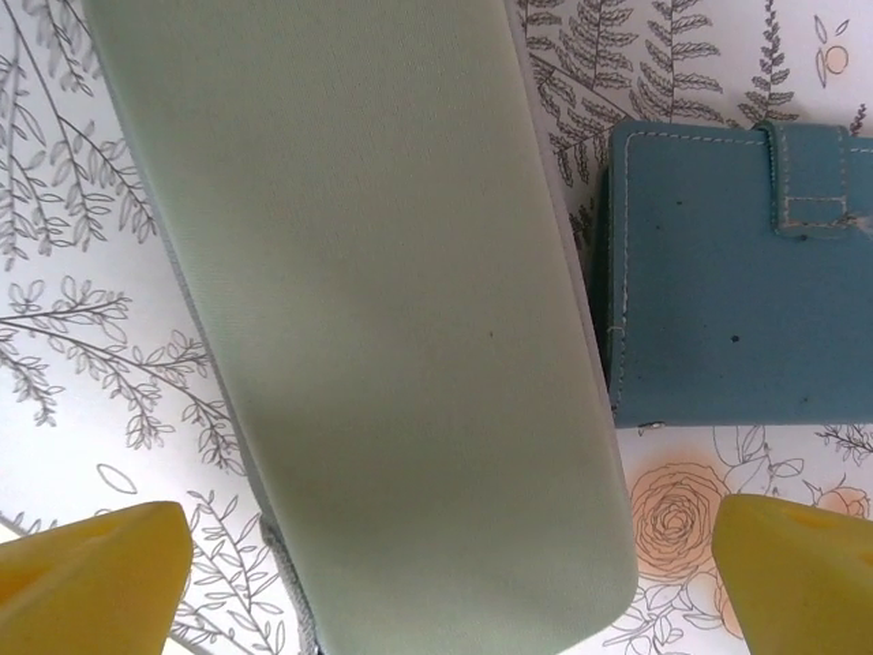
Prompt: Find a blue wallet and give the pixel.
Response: <723, 273>

